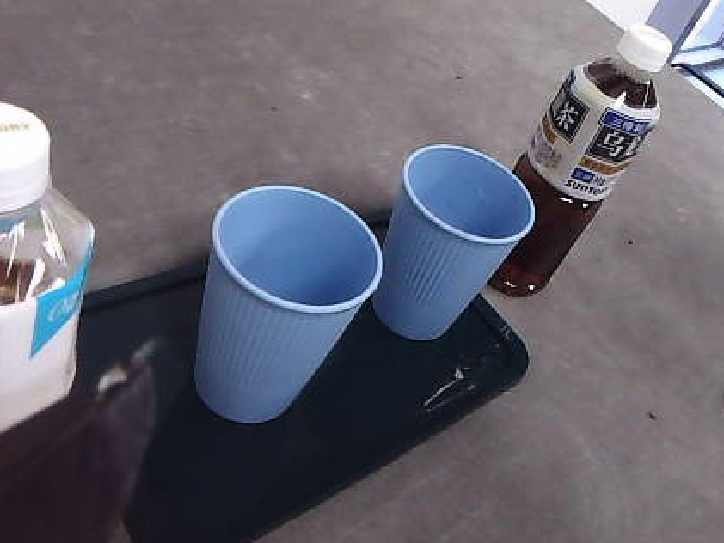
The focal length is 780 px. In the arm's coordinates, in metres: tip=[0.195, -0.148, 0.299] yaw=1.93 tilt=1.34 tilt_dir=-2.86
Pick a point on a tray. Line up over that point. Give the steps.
Tray: at (217, 481)
Where the gripper would land: below the image
Offset right in the image ≈ -0.029 m
Offset up in the image ≈ 0.152 m
Image right, in the arm's axes = (cos(yaw), sin(yaw)) = (cos(1.93), sin(1.93)) = (-0.352, 0.936)
Image up, in the arm's axes = (-sin(yaw), cos(yaw)) = (-0.936, -0.352)
Move = offset right * image right + offset up * image up = -0.029 * (-0.352, 0.936) + 0.152 * (-0.936, -0.352) = (-0.132, -0.081) m
New position = tip + move = (0.195, -0.148) + (-0.132, -0.081) = (0.063, -0.229) m
Distance to move = sqrt((-0.132)^2 + (-0.081)^2) = 0.155 m
Already lined up (within 0.02 m)? 0.155 >= 0.02, so no
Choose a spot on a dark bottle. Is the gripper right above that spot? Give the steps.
Dark bottle: at (604, 110)
Where the gripper would land: below the image
Offset right in the image ≈ 0.133 m
Offset up in the image ≈ 0.329 m
Image right, in the arm's axes = (cos(yaw), sin(yaw)) = (cos(1.93), sin(1.93)) = (-0.352, 0.936)
Image up, in the arm's axes = (-sin(yaw), cos(yaw)) = (-0.936, -0.352)
Move = offset right * image right + offset up * image up = 0.133 * (-0.352, 0.936) + 0.329 * (-0.936, -0.352) = (-0.355, 0.009) m
New position = tip + move = (0.195, -0.148) + (-0.355, 0.009) = (-0.160, -0.139) m
Distance to move = sqrt((-0.355)^2 + 0.009^2) = 0.355 m
Lined up (within 0.02 m)? 0.355 >= 0.02, so no
